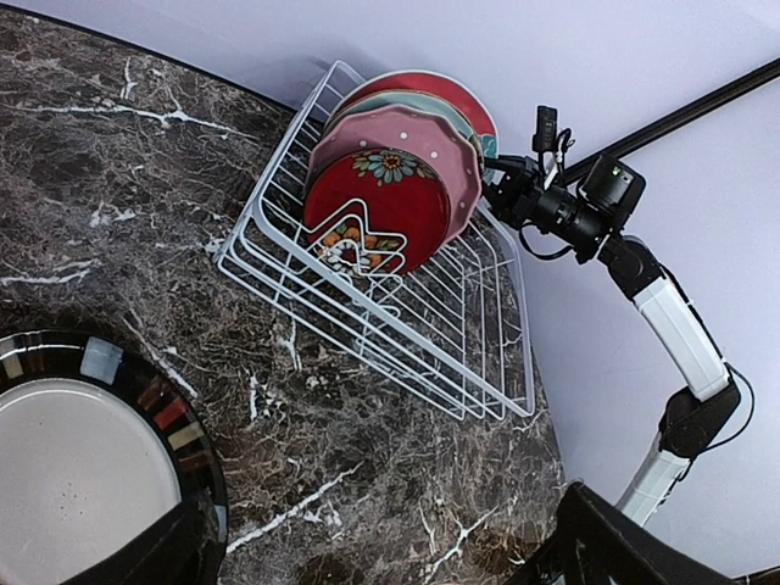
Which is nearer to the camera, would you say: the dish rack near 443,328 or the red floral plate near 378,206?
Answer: Of the two, the dish rack near 443,328 and the red floral plate near 378,206, the one nearest the camera is the red floral plate.
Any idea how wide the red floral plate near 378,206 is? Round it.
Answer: In reality, the red floral plate near 378,206 is 15 cm wide.
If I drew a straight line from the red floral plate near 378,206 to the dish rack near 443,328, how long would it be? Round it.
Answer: Between the red floral plate near 378,206 and the dish rack near 443,328, the distance is 25 cm.
